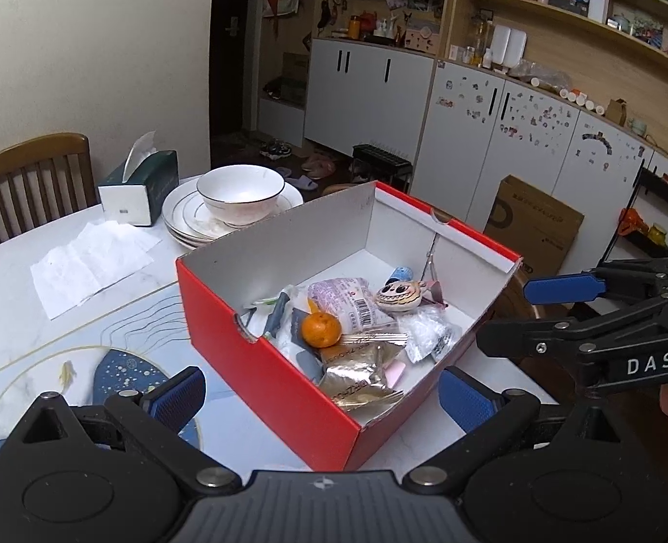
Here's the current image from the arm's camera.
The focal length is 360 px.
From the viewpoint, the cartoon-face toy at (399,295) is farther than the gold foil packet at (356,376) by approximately 0.073 metres.
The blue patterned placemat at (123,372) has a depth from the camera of 0.310 metres.
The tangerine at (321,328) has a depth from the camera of 0.325 metres.
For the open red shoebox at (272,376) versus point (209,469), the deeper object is the open red shoebox at (272,376).
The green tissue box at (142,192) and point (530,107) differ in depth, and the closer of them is the green tissue box at (142,192).
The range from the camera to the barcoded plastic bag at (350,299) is 0.362 metres.
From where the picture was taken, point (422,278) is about 0.468 metres away.
